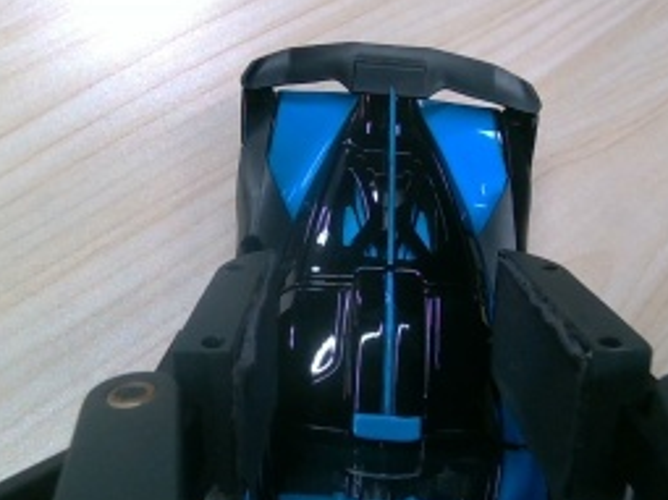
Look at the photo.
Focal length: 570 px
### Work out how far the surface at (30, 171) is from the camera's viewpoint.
153 millimeters

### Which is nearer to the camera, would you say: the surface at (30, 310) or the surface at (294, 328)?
the surface at (294, 328)

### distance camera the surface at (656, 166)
171 millimeters

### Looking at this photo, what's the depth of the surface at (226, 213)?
152 millimeters

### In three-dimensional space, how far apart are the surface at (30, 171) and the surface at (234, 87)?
62 millimeters

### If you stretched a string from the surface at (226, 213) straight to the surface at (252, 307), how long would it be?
75 millimeters

